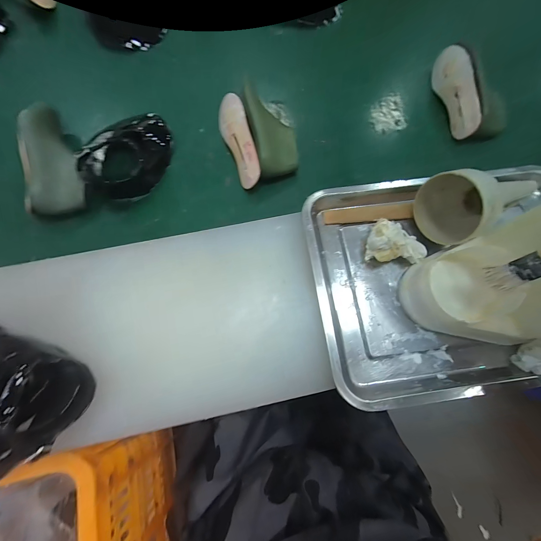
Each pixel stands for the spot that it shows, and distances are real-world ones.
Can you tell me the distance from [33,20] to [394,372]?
978 millimetres

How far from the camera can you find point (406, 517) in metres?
0.33

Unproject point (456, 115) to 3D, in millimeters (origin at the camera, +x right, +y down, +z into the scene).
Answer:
(343, -286, 490)

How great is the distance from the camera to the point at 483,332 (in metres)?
0.30

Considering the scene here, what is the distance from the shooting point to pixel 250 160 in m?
0.44

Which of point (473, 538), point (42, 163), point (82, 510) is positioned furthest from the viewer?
point (473, 538)

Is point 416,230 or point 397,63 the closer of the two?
point 416,230

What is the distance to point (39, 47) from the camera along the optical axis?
586mm

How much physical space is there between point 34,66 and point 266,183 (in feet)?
1.97

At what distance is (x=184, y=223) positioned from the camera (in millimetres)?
443

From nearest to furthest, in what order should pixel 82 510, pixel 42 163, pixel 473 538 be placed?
1. pixel 82 510
2. pixel 42 163
3. pixel 473 538

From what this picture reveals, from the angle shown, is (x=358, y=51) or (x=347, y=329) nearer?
(x=347, y=329)

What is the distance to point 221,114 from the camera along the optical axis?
49.3 centimetres

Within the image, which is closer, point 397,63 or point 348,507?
point 348,507

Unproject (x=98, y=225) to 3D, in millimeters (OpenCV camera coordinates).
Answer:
(-279, -73, 430)

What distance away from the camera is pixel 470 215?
362 millimetres

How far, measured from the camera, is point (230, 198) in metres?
0.46

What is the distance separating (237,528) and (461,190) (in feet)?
1.70

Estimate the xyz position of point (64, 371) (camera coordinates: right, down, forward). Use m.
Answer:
(-0.221, 0.109, 0.286)

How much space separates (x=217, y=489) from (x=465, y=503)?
1005mm

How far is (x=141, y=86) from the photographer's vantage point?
61.5 cm

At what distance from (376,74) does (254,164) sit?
889 millimetres

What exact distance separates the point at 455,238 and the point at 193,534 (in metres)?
0.53
